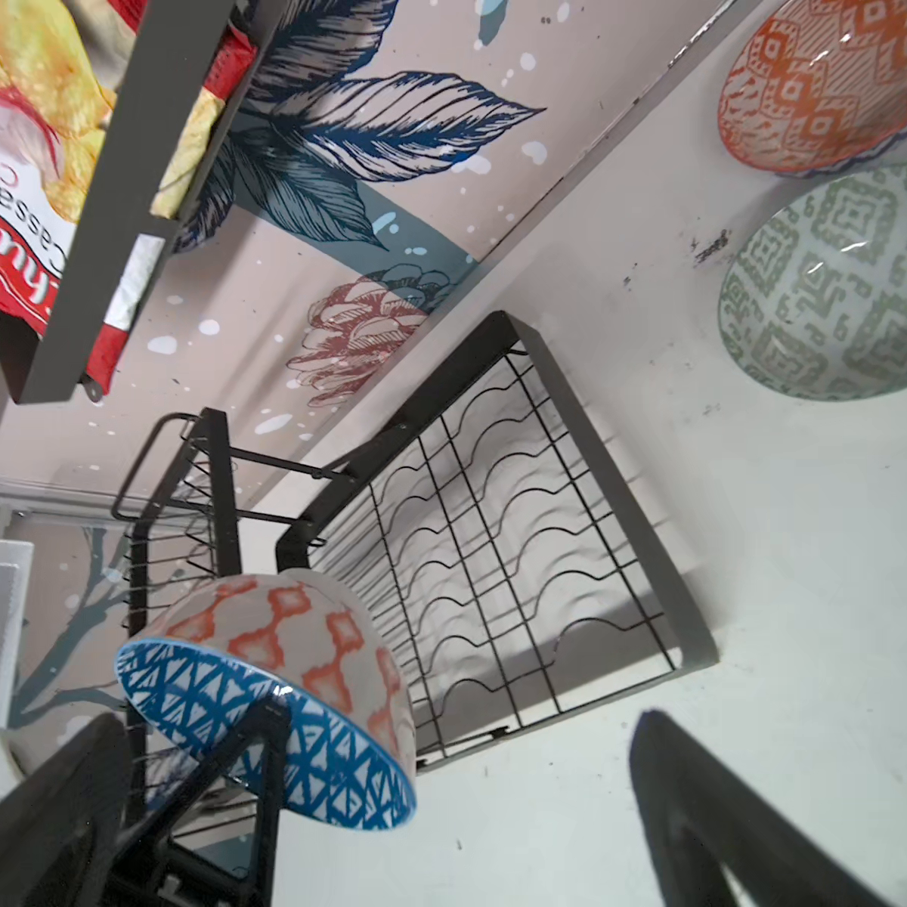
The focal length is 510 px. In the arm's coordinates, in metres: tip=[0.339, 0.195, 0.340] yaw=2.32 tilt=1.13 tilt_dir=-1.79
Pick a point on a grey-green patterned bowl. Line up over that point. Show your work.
Grey-green patterned bowl: pixel (874, 281)
Spot straight below the gripper: (813, 682)
Gap right in the image ≈ 0.084 m
Gap up in the image ≈ 0.202 m
Image right, in the arm's axes = (cos(yaw), sin(yaw)) = (cos(2.32), sin(2.32)) = (-0.681, 0.732)
Image up, in the arm's axes = (-sin(yaw), cos(yaw)) = (-0.732, -0.681)
Move = gap right × image right + gap up × image up = 0.084 × (-0.681, 0.732) + 0.202 × (-0.732, -0.681) = (-0.205, -0.076) m
Goal = tip + move = (0.339, 0.195) + (-0.205, -0.076) = (0.134, 0.119) m
Distance to move = √((-0.205)² + (-0.076)²) = 0.219 m
Lined up already (within 0.02 m)? 0.219 ≥ 0.02, so no
